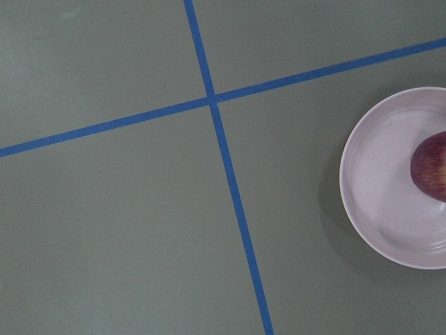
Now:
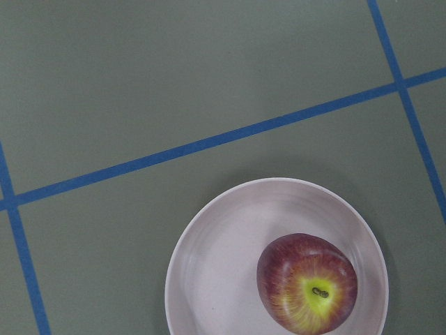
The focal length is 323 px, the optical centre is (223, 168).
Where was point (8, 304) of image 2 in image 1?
[209, 177]
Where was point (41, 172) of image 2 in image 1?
[235, 77]
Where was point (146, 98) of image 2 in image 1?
[320, 21]
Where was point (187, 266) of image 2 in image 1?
[351, 156]
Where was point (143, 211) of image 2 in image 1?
[314, 113]
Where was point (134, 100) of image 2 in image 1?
[310, 23]
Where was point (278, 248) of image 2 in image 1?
[439, 138]
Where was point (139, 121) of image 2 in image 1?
[313, 40]
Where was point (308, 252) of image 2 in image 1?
out of view
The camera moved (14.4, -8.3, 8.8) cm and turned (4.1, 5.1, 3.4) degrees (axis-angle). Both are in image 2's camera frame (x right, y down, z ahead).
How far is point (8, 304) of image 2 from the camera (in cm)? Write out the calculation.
Same point in image 1: (209, 177)
Lens distortion: small
With the camera's turn undone = (209, 177) rotated by (-4.1, -5.1, -3.4) degrees = (181, 202)
Disparity in x = 181 - 8 = 173 px
Pixels from centre = 181 - 223 = -42 px
Depth = (focal length * move right - pixels from centre * move ahead) / disparity = (323 * 14.4 - (-42) * 8.8) / 173 = (4651.2 - (-369.6)) / 173 = 5020.8 / 173 = 29.0 cm
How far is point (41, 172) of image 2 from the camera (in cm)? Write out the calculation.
Same point in image 1: (235, 77)
Lens distortion: small
With the camera's turn undone = (235, 77) rotated by (-4.1, -5.1, -3.4) degrees = (202, 102)
Disparity in x = 202 - 41 = 161 px
Pixels from centre = 202 - 223 = -21 px
Depth = (focal length * move right - pixels from centre * move ahead) / disparity = (323 * 14.4 - (-21) * 8.8) / 161 = (4651.2 - (-184.8)) / 161 = 4836 / 161 = 30.0 cm
